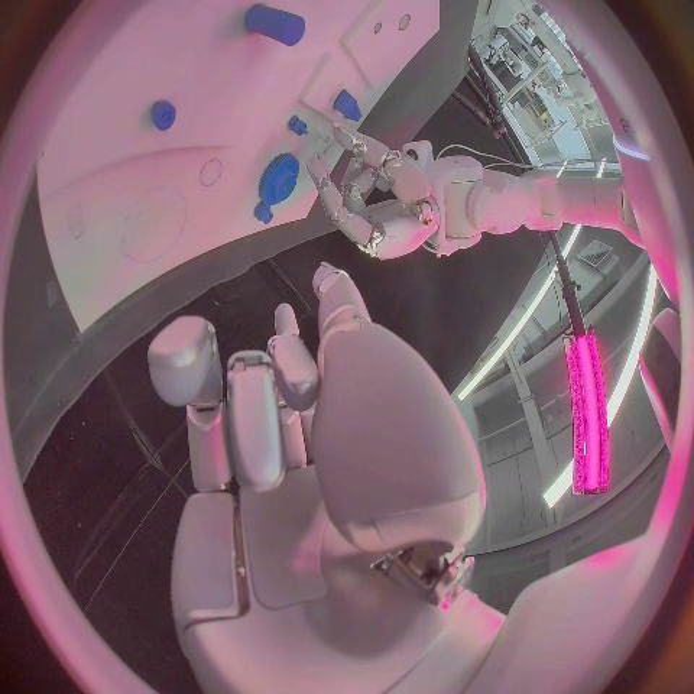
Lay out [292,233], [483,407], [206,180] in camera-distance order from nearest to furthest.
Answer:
[206,180] → [292,233] → [483,407]

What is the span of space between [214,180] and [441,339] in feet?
3.794

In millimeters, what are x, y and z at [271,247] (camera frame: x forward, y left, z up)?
(353, 136, 155)

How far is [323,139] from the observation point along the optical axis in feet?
0.723

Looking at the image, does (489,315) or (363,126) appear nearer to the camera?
(363,126)

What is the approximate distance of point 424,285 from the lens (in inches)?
37.18

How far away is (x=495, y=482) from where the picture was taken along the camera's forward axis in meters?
1.825

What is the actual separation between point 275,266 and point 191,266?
707 millimetres

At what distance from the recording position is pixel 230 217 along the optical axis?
197 millimetres

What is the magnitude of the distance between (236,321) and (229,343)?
7.7cm

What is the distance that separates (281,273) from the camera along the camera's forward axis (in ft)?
2.835

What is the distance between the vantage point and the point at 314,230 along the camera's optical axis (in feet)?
1.608

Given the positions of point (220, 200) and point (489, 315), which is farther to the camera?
point (489, 315)

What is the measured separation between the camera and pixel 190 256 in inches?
7.02

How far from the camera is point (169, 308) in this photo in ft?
0.649

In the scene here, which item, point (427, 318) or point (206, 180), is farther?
point (427, 318)

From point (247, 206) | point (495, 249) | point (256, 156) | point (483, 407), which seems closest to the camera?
point (256, 156)

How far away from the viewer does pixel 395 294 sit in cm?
98.3

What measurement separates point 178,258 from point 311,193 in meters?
0.253

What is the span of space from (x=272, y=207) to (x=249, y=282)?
22.90 inches

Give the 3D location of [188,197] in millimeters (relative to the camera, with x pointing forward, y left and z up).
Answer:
(126, 136, 108)

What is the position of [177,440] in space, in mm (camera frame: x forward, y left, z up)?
(483, 533, -245)

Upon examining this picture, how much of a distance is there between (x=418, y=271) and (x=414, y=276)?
3.3cm
